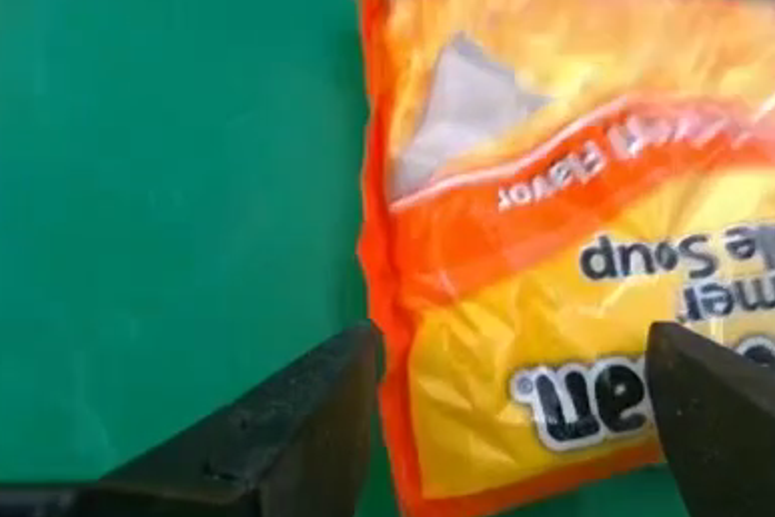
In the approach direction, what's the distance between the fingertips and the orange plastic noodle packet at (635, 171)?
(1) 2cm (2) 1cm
1
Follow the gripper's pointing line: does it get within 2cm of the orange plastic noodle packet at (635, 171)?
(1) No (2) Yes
1
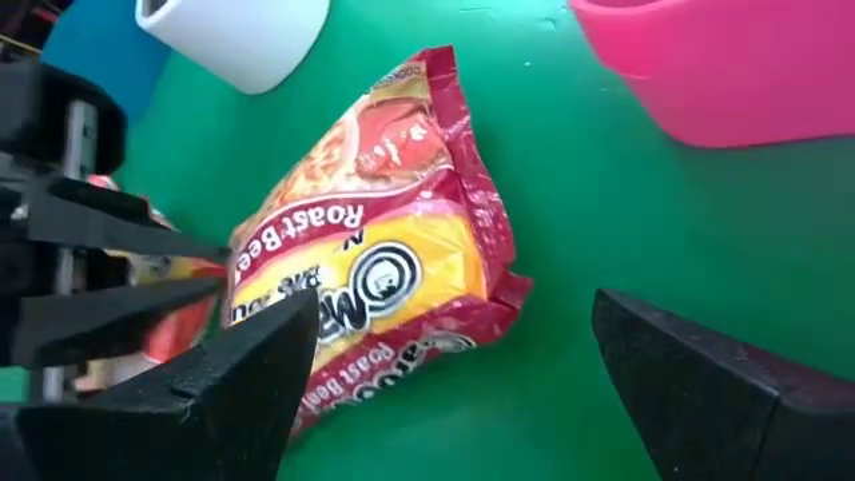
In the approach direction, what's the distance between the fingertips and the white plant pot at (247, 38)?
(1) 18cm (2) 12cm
1
